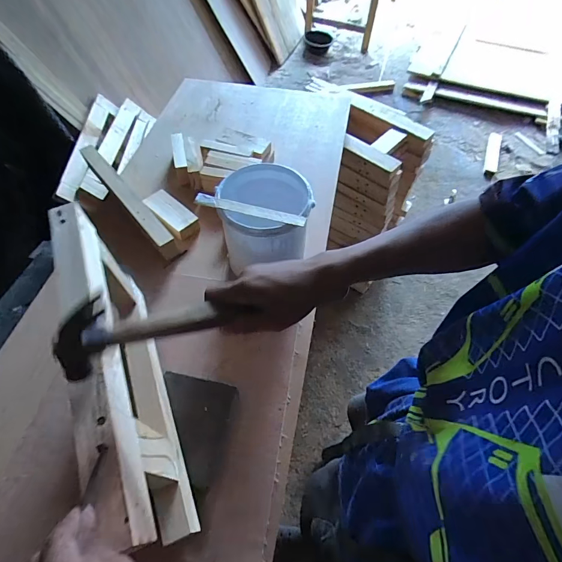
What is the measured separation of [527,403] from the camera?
0.24 metres

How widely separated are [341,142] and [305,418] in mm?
1031

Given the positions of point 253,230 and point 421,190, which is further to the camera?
point 421,190

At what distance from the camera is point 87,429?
0.34 m

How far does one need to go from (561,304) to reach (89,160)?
106.1cm

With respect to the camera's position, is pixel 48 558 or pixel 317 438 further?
pixel 317 438

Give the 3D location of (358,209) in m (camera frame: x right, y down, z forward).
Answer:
(0.291, -0.266, 1.317)

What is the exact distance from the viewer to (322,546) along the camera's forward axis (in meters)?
0.60

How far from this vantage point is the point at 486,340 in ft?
1.05

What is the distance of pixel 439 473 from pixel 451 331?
6.20 inches

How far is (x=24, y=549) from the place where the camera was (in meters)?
0.53

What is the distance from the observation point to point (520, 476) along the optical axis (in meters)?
0.21

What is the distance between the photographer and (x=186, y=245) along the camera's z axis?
2.732 feet

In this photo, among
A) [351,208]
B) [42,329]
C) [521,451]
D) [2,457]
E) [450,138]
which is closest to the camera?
[521,451]

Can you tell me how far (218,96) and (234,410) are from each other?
107.1cm

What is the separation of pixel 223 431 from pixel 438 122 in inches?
101.68

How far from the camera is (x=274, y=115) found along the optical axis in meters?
1.15

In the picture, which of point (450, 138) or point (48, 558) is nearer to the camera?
point (48, 558)

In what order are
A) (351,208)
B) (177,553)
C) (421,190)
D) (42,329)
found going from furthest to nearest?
(421,190) > (351,208) > (42,329) > (177,553)

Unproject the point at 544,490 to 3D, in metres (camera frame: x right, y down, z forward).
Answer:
(0.141, 0.112, 0.189)

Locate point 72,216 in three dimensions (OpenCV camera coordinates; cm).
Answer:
(-28.9, -8.9, 48.7)

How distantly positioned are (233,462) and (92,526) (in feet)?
1.05

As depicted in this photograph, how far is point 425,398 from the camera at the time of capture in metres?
0.39
